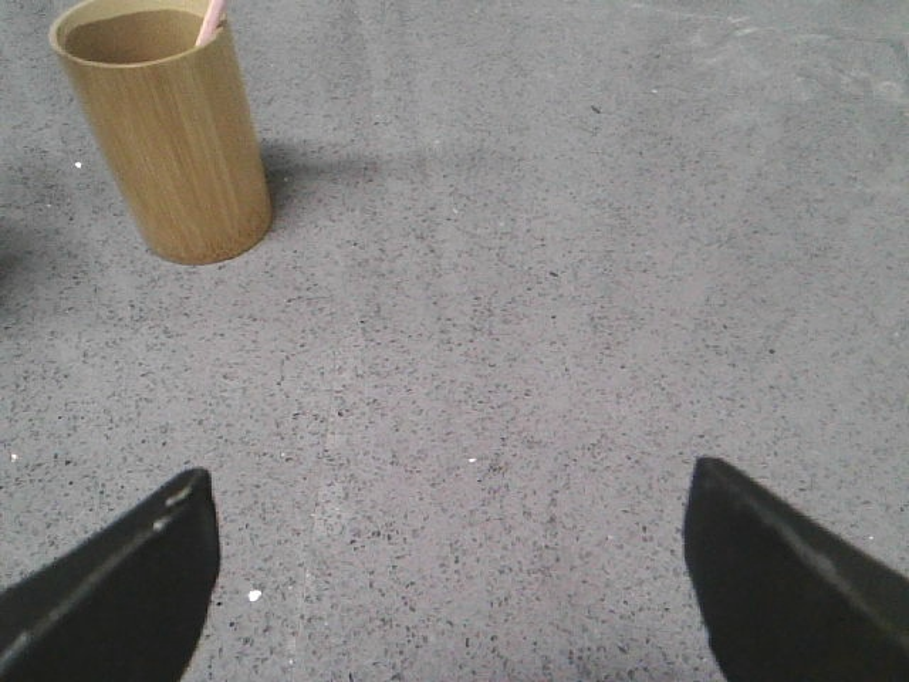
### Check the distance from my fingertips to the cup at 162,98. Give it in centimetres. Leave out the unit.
28.7

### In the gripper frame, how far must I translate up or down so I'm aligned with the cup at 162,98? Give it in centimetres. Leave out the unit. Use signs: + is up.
5.4

